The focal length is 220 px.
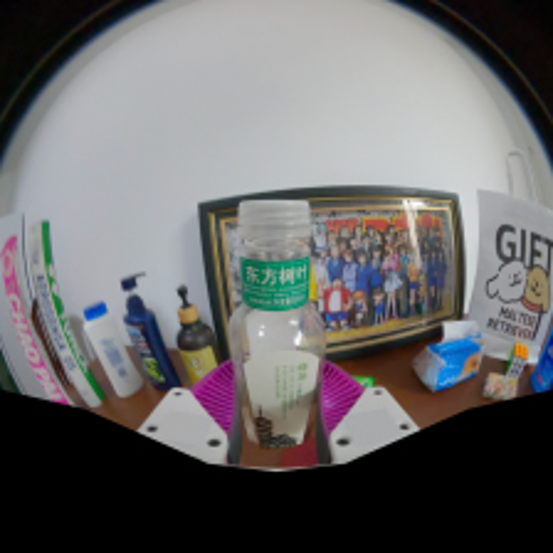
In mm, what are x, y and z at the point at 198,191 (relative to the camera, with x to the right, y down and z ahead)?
(-174, -185, 427)

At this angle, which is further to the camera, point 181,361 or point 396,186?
point 181,361

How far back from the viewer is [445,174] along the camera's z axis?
1.358ft

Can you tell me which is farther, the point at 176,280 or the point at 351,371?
the point at 176,280

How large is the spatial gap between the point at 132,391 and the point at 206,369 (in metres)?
0.198

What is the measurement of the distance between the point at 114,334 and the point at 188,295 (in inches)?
8.06

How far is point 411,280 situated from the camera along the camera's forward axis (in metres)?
0.395

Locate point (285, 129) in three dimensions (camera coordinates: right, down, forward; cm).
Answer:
(1.6, -32.5, 40.1)

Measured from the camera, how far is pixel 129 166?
1.310 feet

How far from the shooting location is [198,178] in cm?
42.2

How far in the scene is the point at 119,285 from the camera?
471mm

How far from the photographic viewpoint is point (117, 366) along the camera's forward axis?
303mm

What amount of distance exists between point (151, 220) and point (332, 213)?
40.6cm

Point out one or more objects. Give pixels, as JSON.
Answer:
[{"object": "clear plastic bottle", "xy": [277, 322]}]

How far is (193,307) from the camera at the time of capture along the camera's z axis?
339 millimetres

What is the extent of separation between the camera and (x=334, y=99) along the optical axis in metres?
0.380

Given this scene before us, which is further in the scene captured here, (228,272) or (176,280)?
(176,280)

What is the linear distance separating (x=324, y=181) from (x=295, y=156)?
0.276 feet
